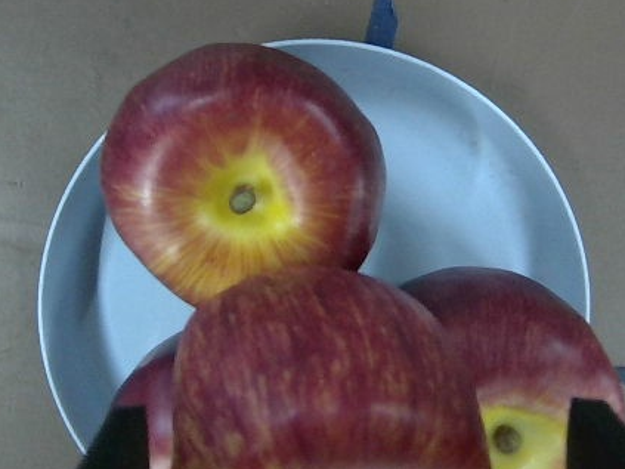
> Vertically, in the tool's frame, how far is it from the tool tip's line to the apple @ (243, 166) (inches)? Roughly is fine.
up 2in
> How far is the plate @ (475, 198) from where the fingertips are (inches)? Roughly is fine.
about 4in
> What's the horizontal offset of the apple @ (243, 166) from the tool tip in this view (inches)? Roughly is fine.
left 1in
